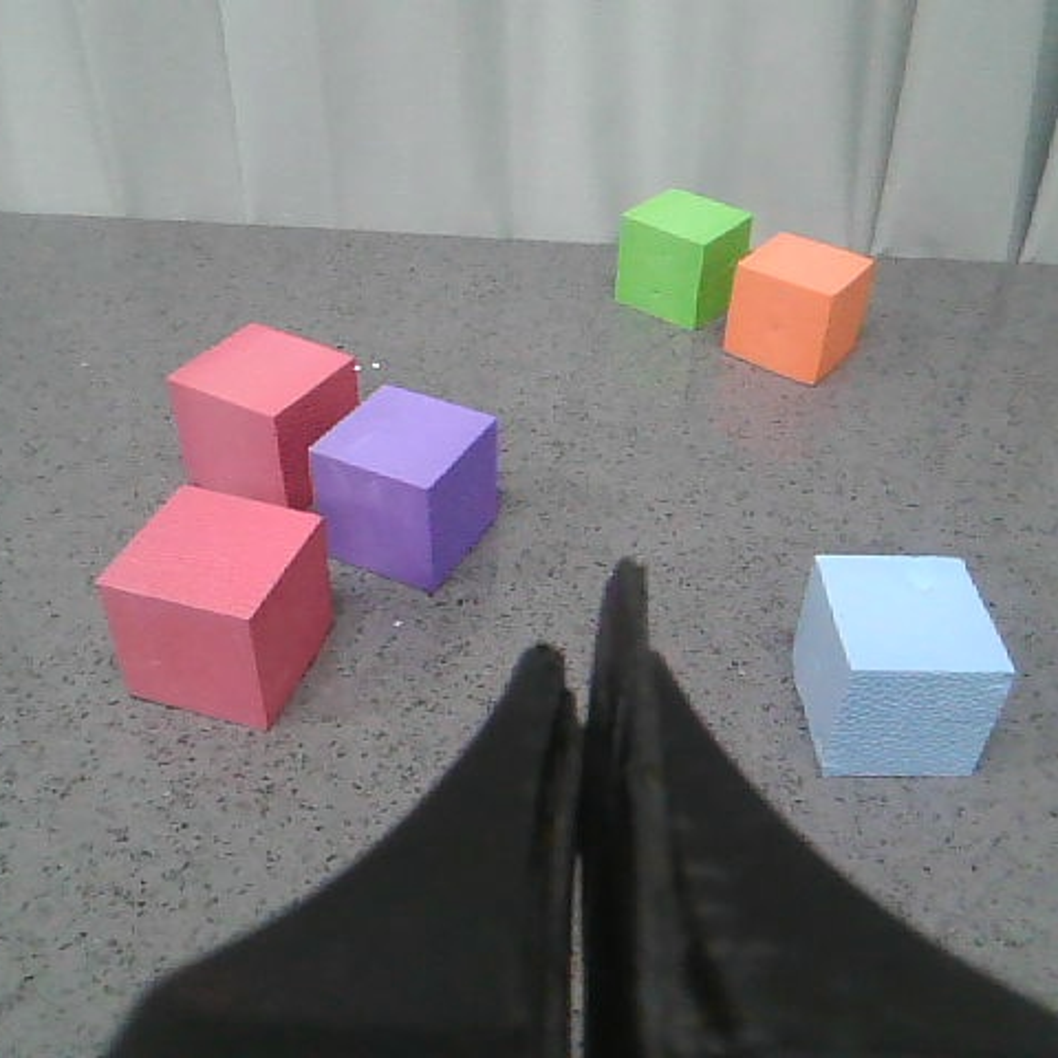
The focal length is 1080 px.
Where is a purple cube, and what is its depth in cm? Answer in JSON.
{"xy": [408, 468], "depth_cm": 45.4}
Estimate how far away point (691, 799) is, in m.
0.081
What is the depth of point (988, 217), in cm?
76.7
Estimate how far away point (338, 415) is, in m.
0.521
